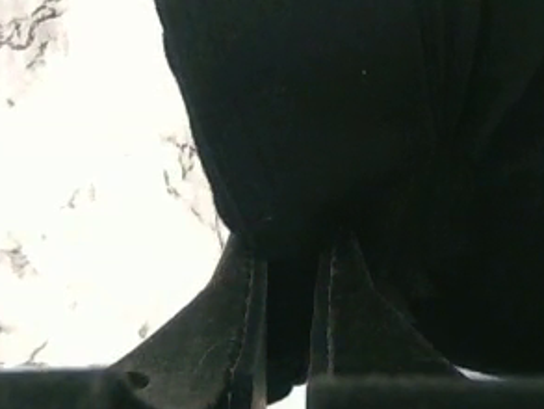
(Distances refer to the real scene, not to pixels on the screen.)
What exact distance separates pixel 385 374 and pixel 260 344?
1.7 centimetres

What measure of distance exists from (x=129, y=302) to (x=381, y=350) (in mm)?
133

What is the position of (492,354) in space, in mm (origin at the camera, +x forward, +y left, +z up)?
(144, -44, -30)

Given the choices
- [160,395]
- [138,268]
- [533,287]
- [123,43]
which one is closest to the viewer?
[160,395]

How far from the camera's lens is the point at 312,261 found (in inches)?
4.79

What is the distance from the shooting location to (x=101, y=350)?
222 mm

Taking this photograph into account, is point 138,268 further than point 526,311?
Yes

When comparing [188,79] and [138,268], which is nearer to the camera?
[188,79]

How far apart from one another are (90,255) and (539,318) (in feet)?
0.394

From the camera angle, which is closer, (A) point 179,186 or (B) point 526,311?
(B) point 526,311

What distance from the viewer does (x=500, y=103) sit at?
12.2 centimetres

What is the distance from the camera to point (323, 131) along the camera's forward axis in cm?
11.5

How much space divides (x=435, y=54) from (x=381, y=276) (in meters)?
0.043

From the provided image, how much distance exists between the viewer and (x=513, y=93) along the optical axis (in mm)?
121

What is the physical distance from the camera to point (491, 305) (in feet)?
0.462

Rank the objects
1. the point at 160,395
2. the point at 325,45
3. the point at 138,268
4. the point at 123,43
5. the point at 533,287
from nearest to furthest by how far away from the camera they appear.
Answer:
the point at 160,395, the point at 325,45, the point at 533,287, the point at 123,43, the point at 138,268

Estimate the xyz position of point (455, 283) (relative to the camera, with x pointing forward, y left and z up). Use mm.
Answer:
(140, -36, -15)

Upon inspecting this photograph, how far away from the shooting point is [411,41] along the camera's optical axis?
4.23 inches

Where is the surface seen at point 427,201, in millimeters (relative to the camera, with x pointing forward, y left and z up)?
(129, -28, 1)

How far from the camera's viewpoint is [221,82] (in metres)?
0.113

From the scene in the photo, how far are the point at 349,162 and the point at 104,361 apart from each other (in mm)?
132

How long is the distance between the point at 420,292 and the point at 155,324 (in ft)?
0.296

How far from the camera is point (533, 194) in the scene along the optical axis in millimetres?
130
